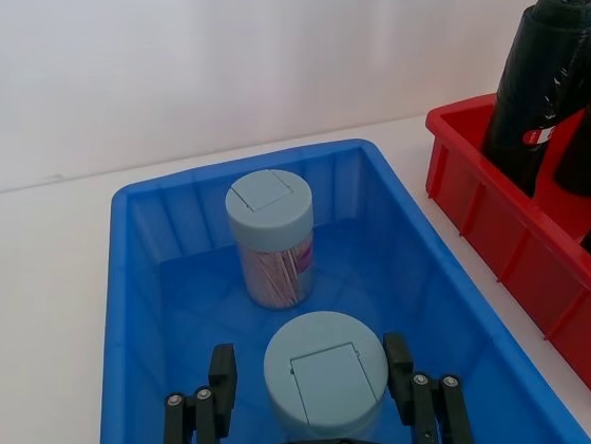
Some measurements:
- How far into the scene is point (451, 240), counting from the camera?
- 318 mm
- Tell me the distance from the viewpoint to point (91, 443).
- 229 mm
- Depth estimate for point (146, 42), please.
- 315 mm
